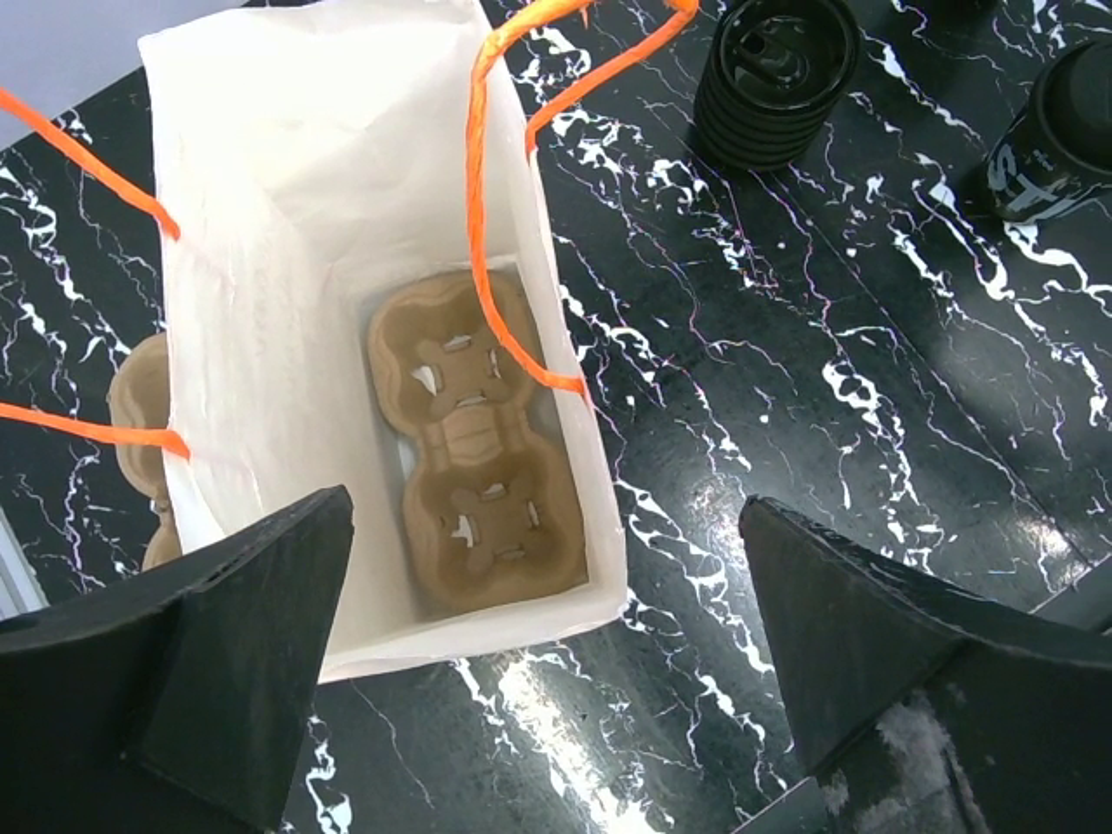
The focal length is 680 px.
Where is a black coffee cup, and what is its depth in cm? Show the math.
Location: (1048, 165)
Endpoints: (1048, 66), (1048, 218)
Size in the image = 218 - 66 = 152 px
True size: about 9.3 cm
Depth = focal length * true size / size in the image = 680 * 9.3 / 152 = 41.6 cm
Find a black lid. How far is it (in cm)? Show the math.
Location: (1079, 87)
Endpoints: (1078, 49), (1078, 157)
Size in the image = 157 - 49 = 108 px
True size: about 6.1 cm
Depth = focal length * true size / size in the image = 680 * 6.1 / 108 = 38.4 cm
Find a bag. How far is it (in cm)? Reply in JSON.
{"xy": [318, 169], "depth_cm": 30.3}
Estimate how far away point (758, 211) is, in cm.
48.5
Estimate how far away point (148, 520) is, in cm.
46.6
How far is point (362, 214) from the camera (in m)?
0.351
